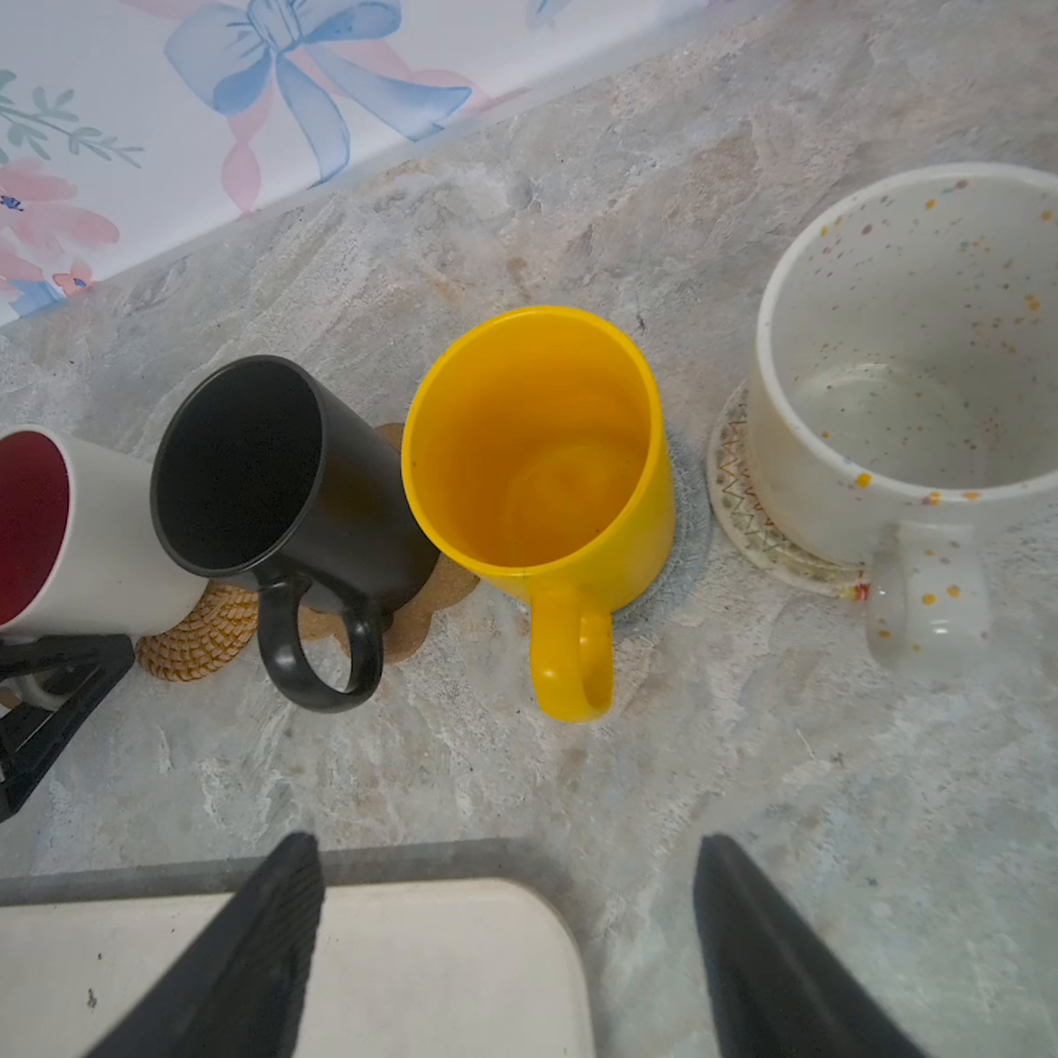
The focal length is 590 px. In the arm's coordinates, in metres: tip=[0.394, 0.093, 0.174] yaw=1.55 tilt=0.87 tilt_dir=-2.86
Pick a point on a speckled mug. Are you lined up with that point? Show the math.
Speckled mug: pixel (971, 354)
Spot straight below the gripper: (634, 801)
Offset right in the picture ~ 0.132 m
Offset up in the picture ~ 0.139 m
Picture right, in the arm's axes = (cos(yaw), sin(yaw)) = (cos(1.55), sin(1.55)) = (0.021, 1.000)
Picture up, in the arm's axes = (-sin(yaw), cos(yaw)) = (-1.000, 0.021)
Move = offset right * picture right + offset up * picture up = 0.132 * (0.021, 1.000) + 0.139 * (-1.000, 0.021) = (-0.136, 0.135) m
Goal = tip + move = (0.394, 0.093) + (-0.136, 0.135) = (0.258, 0.228) m
Distance to move = sqrt((-0.136)**2 + 0.135**2) = 0.192 m
Lined up (within 0.02 m)? 0.192 >= 0.02, so no
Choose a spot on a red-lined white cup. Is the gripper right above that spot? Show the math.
Red-lined white cup: pixel (25, 497)
Spot straight below the gripper: (634, 801)
Offset right in the picture ~ -0.266 m
Offset up in the picture ~ 0.128 m
Picture right, in the arm's axes = (cos(yaw), sin(yaw)) = (cos(1.55), sin(1.55)) = (0.021, 1.000)
Picture up, in the arm's axes = (-sin(yaw), cos(yaw)) = (-1.000, 0.021)
Move = offset right * picture right + offset up * picture up = -0.266 * (0.021, 1.000) + 0.128 * (-1.000, 0.021) = (-0.134, -0.263) m
Goal = tip + move = (0.394, 0.093) + (-0.134, -0.263) = (0.260, -0.170) m
Distance to move = sqrt((-0.134)**2 + (-0.263)**2) = 0.295 m
Lined up (within 0.02 m)? 0.295 >= 0.02, so no
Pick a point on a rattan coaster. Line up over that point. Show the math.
Rattan coaster: pixel (212, 633)
Spot straight below the gripper: (634, 801)
Offset right in the picture ~ -0.220 m
Offset up in the picture ~ 0.077 m
Picture right, in the arm's axes = (cos(yaw), sin(yaw)) = (cos(1.55), sin(1.55)) = (0.021, 1.000)
Picture up, in the arm's axes = (-sin(yaw), cos(yaw)) = (-1.000, 0.021)
Move = offset right * picture right + offset up * picture up = -0.220 * (0.021, 1.000) + 0.077 * (-1.000, 0.021) = (-0.082, -0.218) m
Goal = tip + move = (0.394, 0.093) + (-0.082, -0.218) = (0.312, -0.125) m
Distance to move = sqrt((-0.082)**2 + (-0.218)**2) = 0.233 m
Lined up before the move (within 0.02 m)? 0.233 >= 0.02, so no
